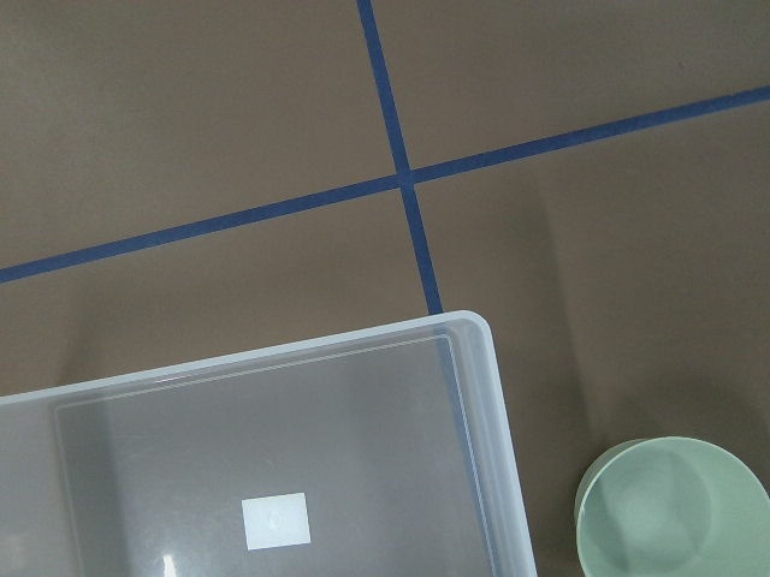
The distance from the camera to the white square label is 38.9 centimeters.
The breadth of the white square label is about 4.4 centimeters.
